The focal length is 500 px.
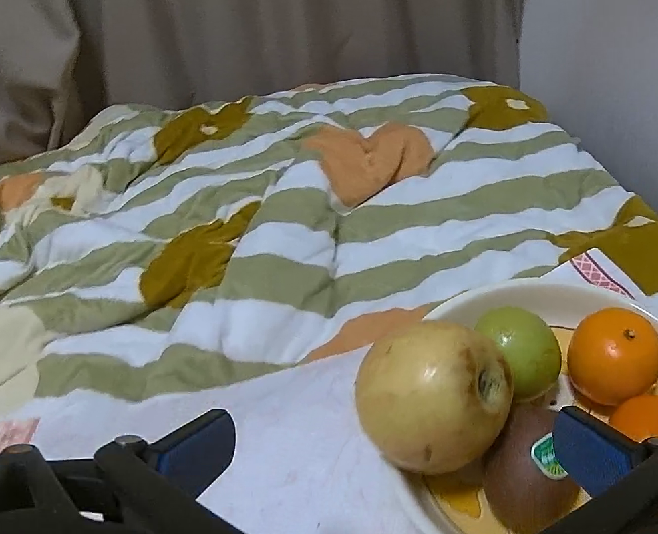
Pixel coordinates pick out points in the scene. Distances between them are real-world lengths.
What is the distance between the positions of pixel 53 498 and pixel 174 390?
441 millimetres

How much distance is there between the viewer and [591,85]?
0.930 m

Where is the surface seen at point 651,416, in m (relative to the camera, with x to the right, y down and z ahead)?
(0.155, 0.071, 0.197)

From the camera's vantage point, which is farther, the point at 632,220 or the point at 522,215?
the point at 522,215

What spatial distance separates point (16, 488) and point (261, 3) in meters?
1.267

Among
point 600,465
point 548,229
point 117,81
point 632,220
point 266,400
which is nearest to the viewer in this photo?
point 600,465

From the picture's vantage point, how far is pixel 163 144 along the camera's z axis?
3.243 feet

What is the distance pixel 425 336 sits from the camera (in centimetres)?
20.8

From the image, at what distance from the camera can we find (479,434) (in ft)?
0.635

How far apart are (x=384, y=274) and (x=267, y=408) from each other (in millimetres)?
382

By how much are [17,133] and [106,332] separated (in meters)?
0.830

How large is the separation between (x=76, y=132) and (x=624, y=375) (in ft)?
4.268

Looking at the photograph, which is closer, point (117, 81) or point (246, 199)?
point (246, 199)

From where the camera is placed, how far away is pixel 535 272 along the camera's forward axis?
53.0cm

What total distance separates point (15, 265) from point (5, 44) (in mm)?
583

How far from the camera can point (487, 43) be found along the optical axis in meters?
1.223

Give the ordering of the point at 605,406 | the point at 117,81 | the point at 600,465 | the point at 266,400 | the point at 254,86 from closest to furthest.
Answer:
the point at 600,465 → the point at 605,406 → the point at 266,400 → the point at 117,81 → the point at 254,86

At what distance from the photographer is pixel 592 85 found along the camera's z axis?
926mm

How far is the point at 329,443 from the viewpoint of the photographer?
27.0 cm

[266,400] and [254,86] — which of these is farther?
[254,86]

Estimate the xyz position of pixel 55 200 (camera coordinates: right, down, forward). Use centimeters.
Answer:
(-53.8, -13.5, 86.5)

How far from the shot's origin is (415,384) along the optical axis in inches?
7.66

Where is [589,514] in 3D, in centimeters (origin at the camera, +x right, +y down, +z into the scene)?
(4.1, 4.0, 6.5)
